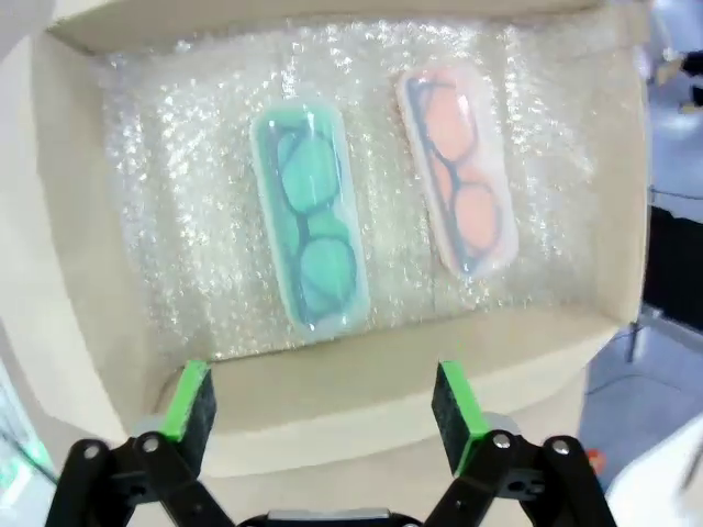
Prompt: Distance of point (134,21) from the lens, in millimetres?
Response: 171 millimetres

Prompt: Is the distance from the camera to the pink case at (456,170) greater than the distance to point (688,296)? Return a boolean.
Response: False

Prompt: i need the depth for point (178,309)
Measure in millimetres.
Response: 276 millimetres

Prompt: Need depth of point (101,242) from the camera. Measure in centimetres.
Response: 20.8 centimetres

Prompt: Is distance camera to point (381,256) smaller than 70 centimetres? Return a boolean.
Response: True

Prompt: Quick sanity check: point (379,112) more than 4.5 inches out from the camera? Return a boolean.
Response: True

